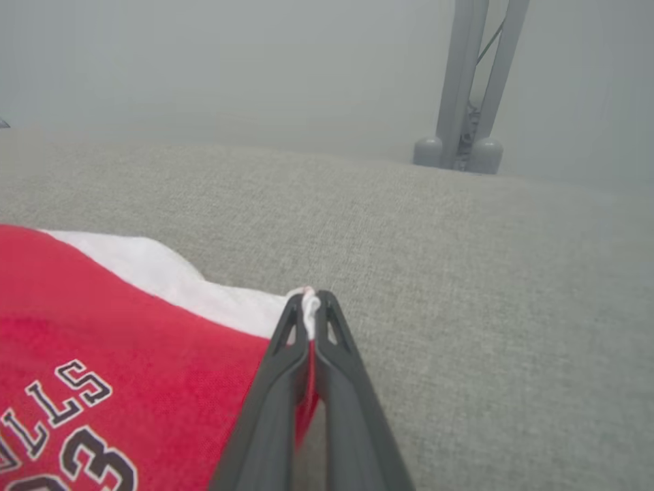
The estimated depth of the white hem at x=179, y=280 from the camera is 14.8 centimetres.
From the camera's viewpoint, the closer of the point at x=337, y=273 and the point at x=115, y=40 is the point at x=337, y=273.
Along the camera's viewing axis, the point at x=486, y=427 is 10.6 centimetres out.
A straight line from the point at x=643, y=344 to the white hem at x=179, y=280 would be 18.7 centimetres long.
In camera coordinates, the point at x=643, y=344 has a depth of 12.4 centimetres.
